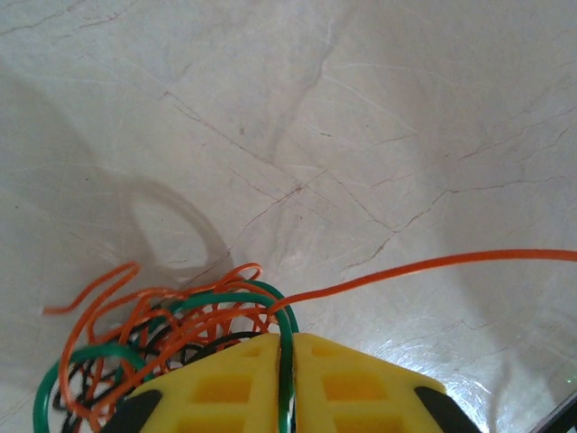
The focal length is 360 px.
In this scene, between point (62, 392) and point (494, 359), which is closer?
point (62, 392)

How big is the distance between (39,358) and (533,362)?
0.310 m

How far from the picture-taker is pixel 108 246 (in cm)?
11.3

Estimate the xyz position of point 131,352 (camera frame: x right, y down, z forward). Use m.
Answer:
(-0.049, 0.043, 0.112)

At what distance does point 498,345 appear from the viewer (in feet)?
0.766

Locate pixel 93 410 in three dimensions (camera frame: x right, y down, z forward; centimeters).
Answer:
(-6.0, 6.1, 11.0)

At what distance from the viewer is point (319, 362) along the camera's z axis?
0.240 ft

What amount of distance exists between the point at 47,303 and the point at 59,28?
0.262ft

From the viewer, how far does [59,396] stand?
116mm

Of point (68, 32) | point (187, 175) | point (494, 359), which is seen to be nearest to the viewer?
point (68, 32)

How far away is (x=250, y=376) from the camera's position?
0.228 feet

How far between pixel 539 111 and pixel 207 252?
0.624 feet

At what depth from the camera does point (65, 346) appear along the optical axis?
111 millimetres

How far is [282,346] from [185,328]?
1.86 inches

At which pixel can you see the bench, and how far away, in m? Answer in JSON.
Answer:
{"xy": [361, 126], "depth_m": 0.143}

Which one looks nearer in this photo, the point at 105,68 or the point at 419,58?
the point at 105,68

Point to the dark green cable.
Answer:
(225, 300)

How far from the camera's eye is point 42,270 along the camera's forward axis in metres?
0.106

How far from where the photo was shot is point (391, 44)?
0.139 meters
